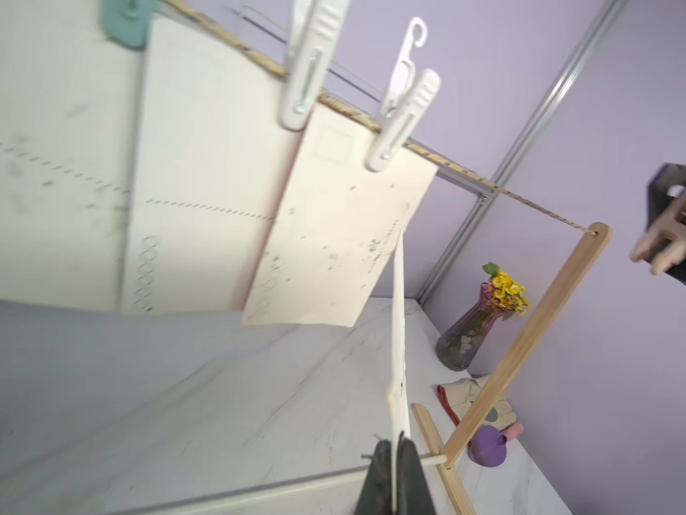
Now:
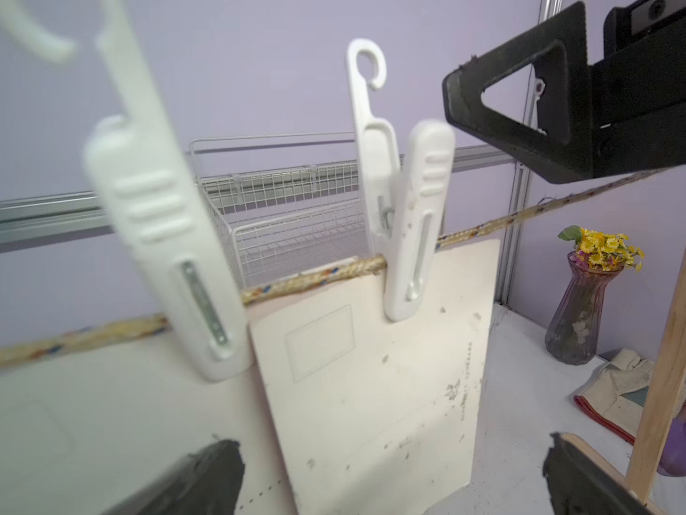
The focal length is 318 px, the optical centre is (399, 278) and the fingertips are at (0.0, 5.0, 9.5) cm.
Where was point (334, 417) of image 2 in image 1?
[314, 201]
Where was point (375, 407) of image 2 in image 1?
[334, 217]
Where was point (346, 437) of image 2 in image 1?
[311, 220]
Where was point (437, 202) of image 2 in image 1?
[419, 110]
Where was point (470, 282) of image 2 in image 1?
[414, 186]
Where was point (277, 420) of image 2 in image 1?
[294, 169]
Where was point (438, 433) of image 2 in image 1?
[352, 269]
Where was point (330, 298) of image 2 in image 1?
[348, 126]
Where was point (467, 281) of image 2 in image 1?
[413, 183]
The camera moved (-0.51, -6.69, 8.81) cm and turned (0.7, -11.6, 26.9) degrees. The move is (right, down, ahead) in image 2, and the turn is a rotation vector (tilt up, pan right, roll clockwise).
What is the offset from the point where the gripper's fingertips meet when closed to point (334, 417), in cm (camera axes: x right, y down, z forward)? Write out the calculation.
Match in image 1: (314, 201)
Lens distortion: small, but non-square pixels can throw off triangulation
Depth by eye ≈ 10.9 cm
Right of the camera ≈ -2.2 cm
Down from the camera ≈ 4.5 cm
From the fingertips = (right, down, depth) − fingertips = (-2.2, 4.5, 10.9) − (0.0, 5.0, 9.5) = (-2.2, -0.5, 1.4) cm
Between the fingers? maybe
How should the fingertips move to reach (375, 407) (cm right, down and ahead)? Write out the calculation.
Match in image 1: (334, 217)
Lens distortion: small, but non-square pixels can throw off triangulation
Depth by eye ≈ 12.1 cm
Right of the camera ≈ -0.9 cm
Down from the camera ≈ 4.6 cm
From the fingertips = (right, down, depth) − fingertips = (-0.9, 4.6, 12.1) − (0.0, 5.0, 9.5) = (-0.9, -0.4, 2.6) cm
Between the fingers? no
